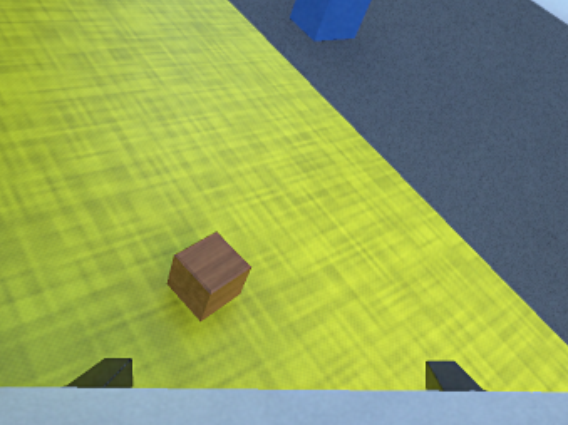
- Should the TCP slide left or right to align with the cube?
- Left.
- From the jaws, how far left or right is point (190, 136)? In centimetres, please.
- Left 6.1 centimetres.
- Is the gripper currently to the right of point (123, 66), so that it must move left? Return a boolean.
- True
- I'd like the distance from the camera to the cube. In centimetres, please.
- ~19.1 centimetres.
